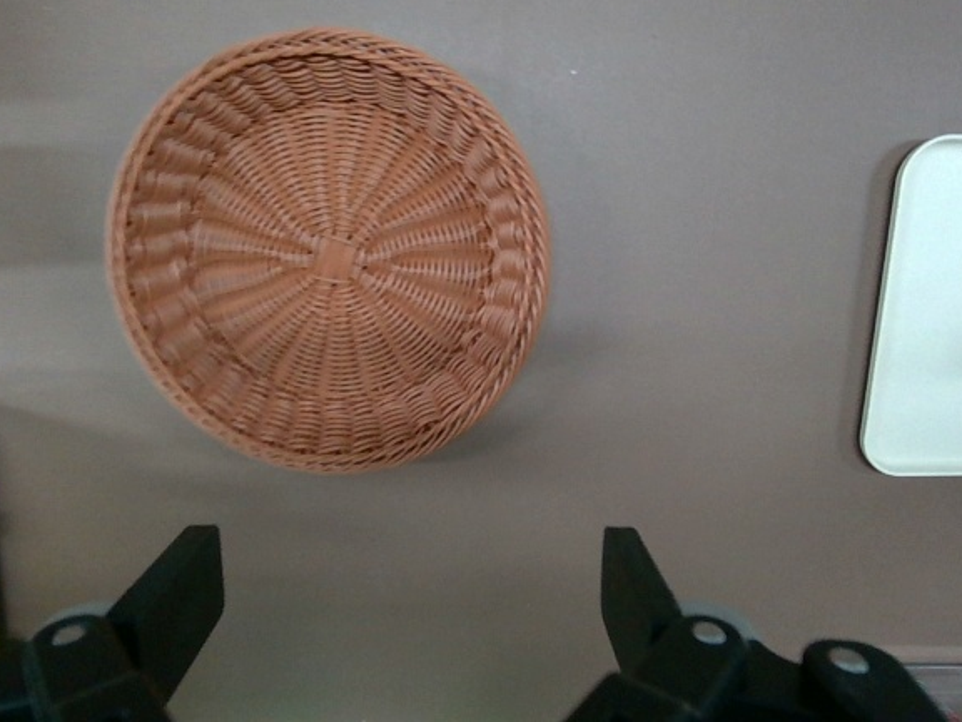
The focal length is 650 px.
offset to the round woven basket @ (329, 219), gripper frame - 8.4 cm left, 7.9 cm up, 32.2 cm forward
